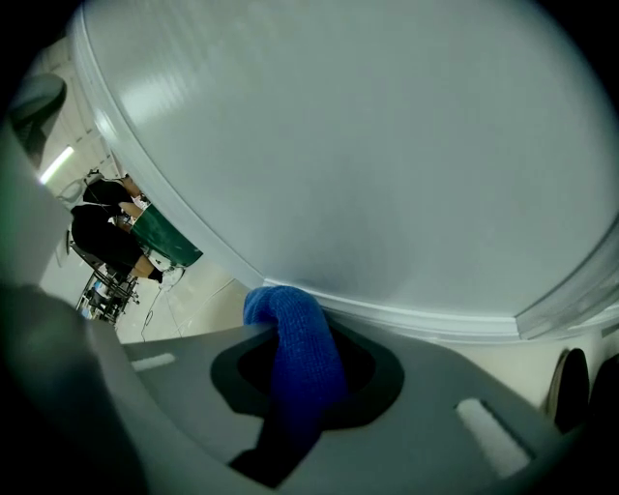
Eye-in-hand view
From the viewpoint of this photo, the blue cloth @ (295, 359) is 63 millimeters away.
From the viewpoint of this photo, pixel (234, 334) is 64 millimeters away.
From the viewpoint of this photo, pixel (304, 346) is 67 millimeters away.
